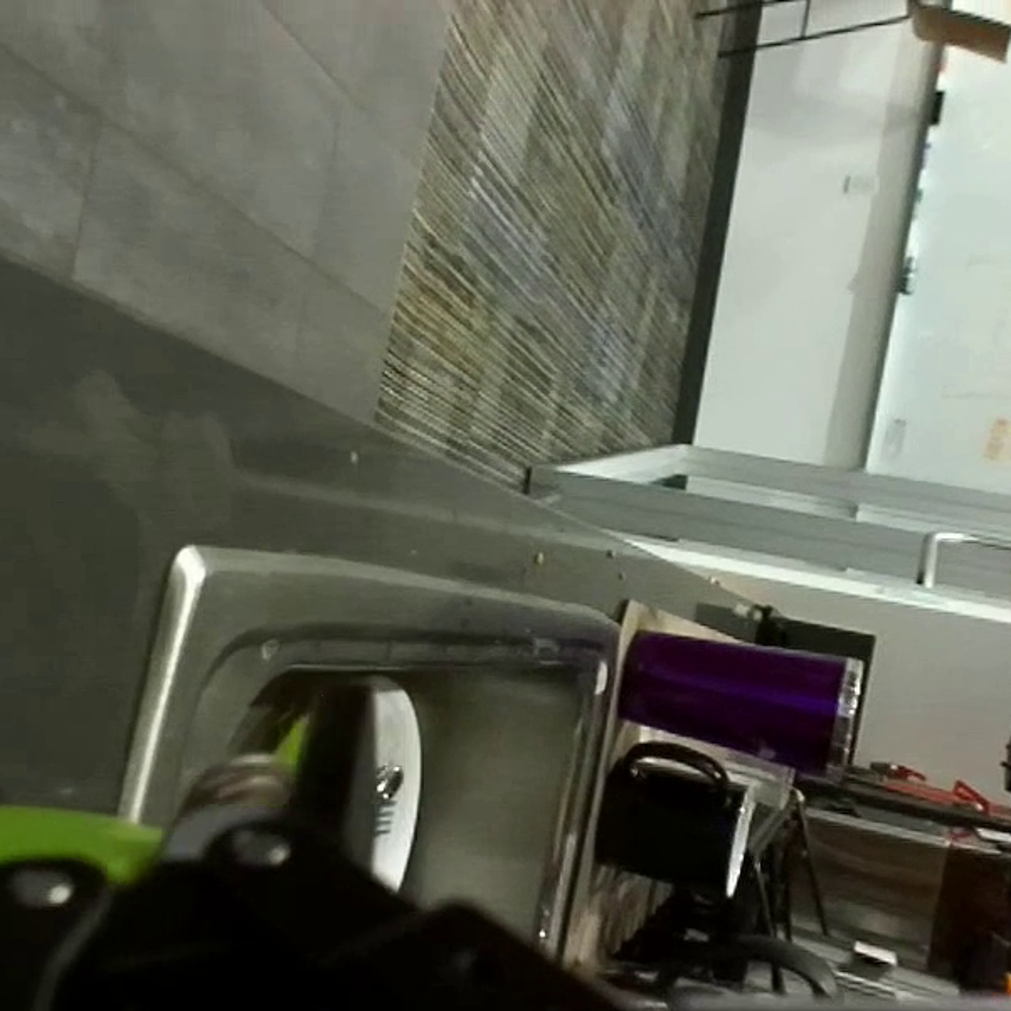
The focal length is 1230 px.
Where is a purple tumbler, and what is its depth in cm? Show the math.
Location: (764, 700)
Opposite edges: (730, 748), (748, 647)
Size in the image = sqrt((748 - 730)^2 + (748 - 647)^2) = 103 px
Actual size ≈ 7.2 cm
Depth = focal length * actual size / size in the image = 1230 * 7.2 / 103 = 86.0 cm
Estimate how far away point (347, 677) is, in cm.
47.2
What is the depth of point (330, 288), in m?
2.11
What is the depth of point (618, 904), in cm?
100.8
